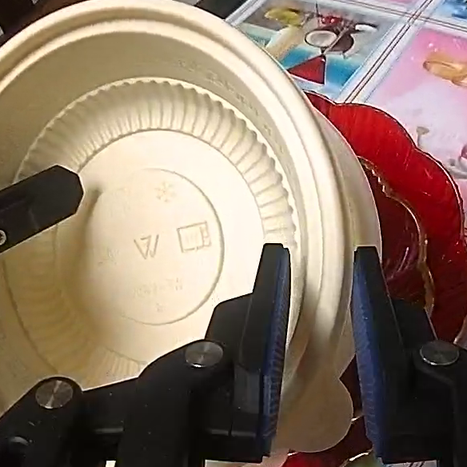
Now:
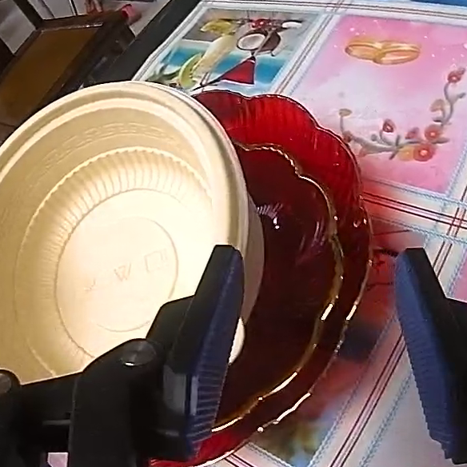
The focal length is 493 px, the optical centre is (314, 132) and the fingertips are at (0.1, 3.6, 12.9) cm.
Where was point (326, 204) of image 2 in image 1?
[416, 227]
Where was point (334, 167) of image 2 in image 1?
[425, 191]
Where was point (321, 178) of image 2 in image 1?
[410, 200]
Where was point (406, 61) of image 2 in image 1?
out of view
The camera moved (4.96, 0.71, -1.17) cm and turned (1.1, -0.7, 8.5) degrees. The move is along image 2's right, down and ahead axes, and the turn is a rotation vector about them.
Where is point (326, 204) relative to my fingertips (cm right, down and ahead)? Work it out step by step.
Match in image 1: (416, 227)
Lens distortion: small
Corrected for the turn = (416, 227) rotated by (-1.1, 0.7, -8.5) degrees = (436, 220)
Disparity in x = 436 - 326 = 110 px
Pixels from centre = 436 - 314 = 122 px
Depth = (focal length * move right - pixels from centre * move ahead) / disparity = (493 * 4.96 - 122 * (-1.17)) / 110 = (2445.28 - (-142.74)) / 110 = 2588.02 / 110 = 23.5 cm
Right of the camera = (x - centre x) * depth / focal length = (326 - 314) * 23.5 / 493 = 0.6 cm
Down from the camera = (y - centre y) * depth / focal length = (204 - 132) * 23.5 / 493 = 3.4 cm
From the fingertips = (right, down, depth) - fingertips = (0.6, 3.4, 23.5) - (0.1, 3.6, 12.9) = (0.5, -0.2, 10.6) cm
Between the fingers? no
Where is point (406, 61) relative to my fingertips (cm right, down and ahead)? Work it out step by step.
Match in image 1: out of view, so can't triangulate
Depth ~ 31.6 cm
Right of the camera = (x - centre x) * depth / focal length = (406 - 314) * 31.6 / 493 = 5.9 cm
Down from the camera = (y - centre y) * depth / focal length = (61 - 132) * 31.6 / 493 = -4.6 cm
From the fingertips = (right, down, depth) - fingertips = (5.9, -4.6, 31.6) - (0.1, 3.6, 12.9) = (5.8, -8.2, 18.7) cm
Between the fingers? no
